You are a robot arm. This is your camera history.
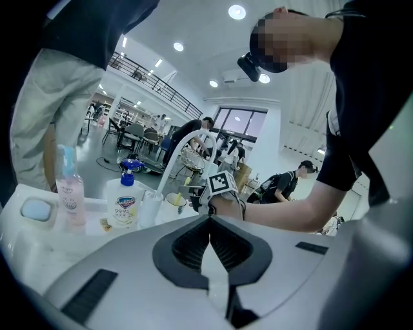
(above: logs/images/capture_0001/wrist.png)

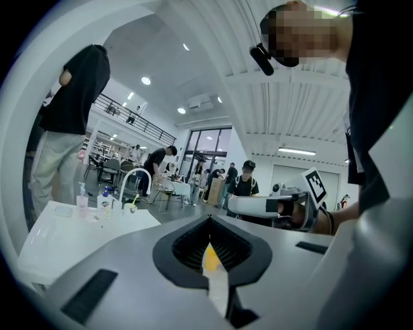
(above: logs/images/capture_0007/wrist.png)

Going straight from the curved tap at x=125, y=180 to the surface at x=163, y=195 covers 2.52 metres.
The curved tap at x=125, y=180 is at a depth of 0.49 metres.
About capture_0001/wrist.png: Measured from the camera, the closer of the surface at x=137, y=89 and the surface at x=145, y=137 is the surface at x=145, y=137.
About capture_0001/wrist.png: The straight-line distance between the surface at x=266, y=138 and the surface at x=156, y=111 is 5.85 metres.
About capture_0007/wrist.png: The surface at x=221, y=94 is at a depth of 1.50 metres.
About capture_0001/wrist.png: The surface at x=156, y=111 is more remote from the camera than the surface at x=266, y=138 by 0.71 metres.
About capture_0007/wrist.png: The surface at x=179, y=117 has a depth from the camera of 6.57 metres.
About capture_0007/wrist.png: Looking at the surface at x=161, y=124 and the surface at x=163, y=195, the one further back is the surface at x=161, y=124.
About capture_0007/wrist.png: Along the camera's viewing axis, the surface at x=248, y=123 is 2.43 metres out.
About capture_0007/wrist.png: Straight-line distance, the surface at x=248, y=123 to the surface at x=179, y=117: 5.76 metres.
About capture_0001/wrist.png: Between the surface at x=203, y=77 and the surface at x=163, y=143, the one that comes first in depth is the surface at x=163, y=143.
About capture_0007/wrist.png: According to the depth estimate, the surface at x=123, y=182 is 0.48 metres from the camera.
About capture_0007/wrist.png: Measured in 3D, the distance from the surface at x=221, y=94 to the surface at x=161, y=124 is 5.96 metres.
